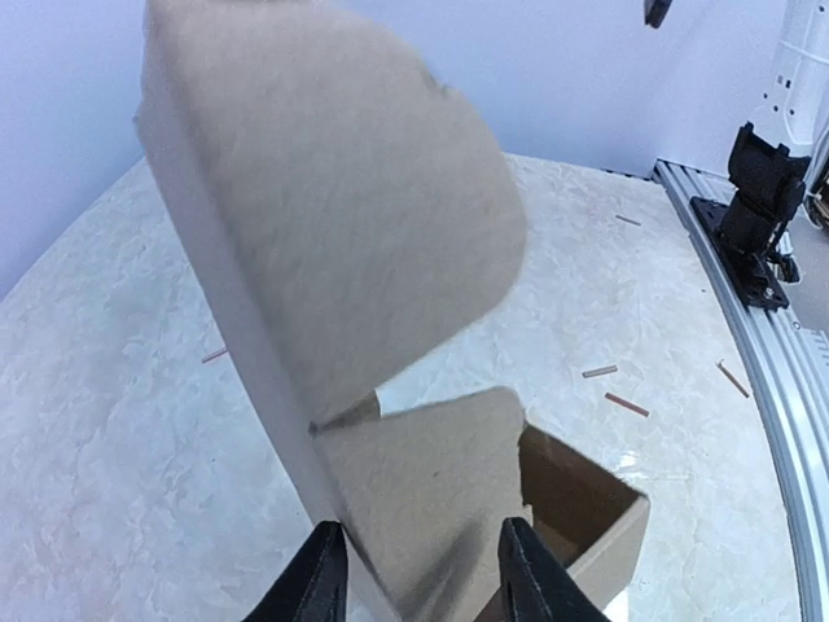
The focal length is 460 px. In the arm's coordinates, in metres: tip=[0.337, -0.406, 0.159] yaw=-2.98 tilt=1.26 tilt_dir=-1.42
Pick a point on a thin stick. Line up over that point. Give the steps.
Thin stick: pixel (609, 395)
Spot straight below the gripper: (421, 538)
Error right in the picture ≈ 0.143 m
Error up in the picture ≈ 0.143 m
Picture right, in the arm's axes = (cos(yaw), sin(yaw)) = (cos(-2.98), sin(-2.98)) = (-0.987, -0.161)
Picture up, in the arm's axes = (-sin(yaw), cos(yaw)) = (0.161, -0.987)
Move = error right × picture right + error up × picture up = 0.143 × (-0.987, -0.161) + 0.143 × (0.161, -0.987) = (-0.118, -0.164) m
Goal = tip + move = (0.337, -0.406) + (-0.118, -0.164) = (0.219, -0.570) m
Length of the move = √((-0.118)² + (-0.164)²) = 0.202 m
Lined up before moving (within 0.02 m)? 0.202 ≥ 0.02, so no
